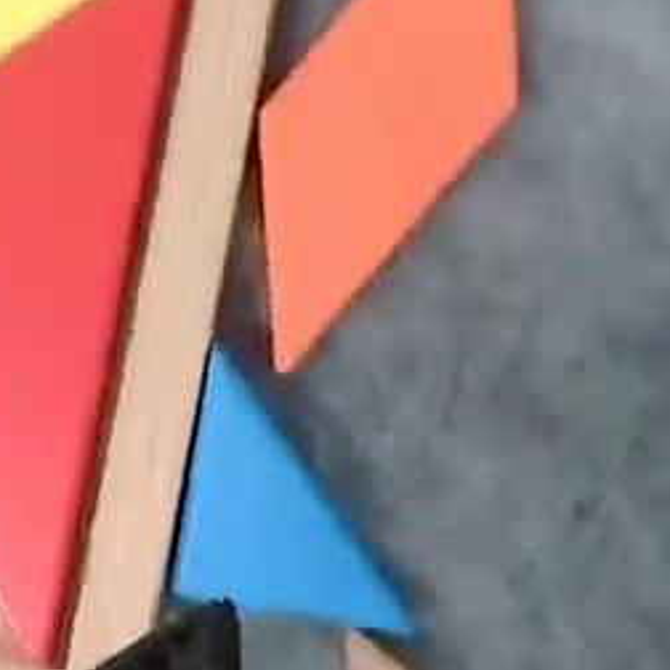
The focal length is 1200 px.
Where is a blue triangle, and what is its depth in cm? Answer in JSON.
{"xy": [264, 538], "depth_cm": 16.4}
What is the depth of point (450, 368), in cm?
17.3
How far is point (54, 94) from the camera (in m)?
0.158
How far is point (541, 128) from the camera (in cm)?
17.0
